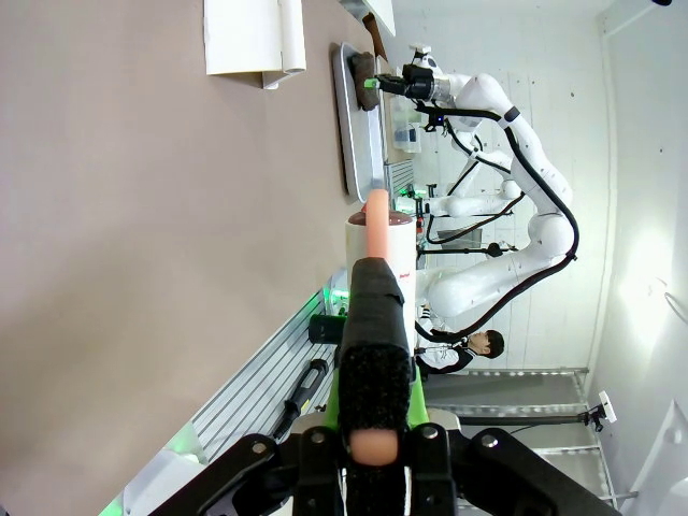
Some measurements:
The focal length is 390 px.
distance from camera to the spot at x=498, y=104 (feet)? The camera is 3 ft from the spot at x=498, y=104.
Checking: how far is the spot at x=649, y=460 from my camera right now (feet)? Its depth is about 6 ft.
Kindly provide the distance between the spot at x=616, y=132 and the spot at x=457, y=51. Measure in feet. The distance is about 6 ft.
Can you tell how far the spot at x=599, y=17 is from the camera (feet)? About 9 ft.
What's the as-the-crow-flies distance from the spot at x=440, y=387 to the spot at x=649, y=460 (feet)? I'd say 8 ft.
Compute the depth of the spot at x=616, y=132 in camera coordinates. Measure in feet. Maybe 10 ft.
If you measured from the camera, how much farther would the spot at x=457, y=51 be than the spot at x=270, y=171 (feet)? It's 9 ft deeper.
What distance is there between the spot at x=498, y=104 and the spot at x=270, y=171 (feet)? ~2 ft
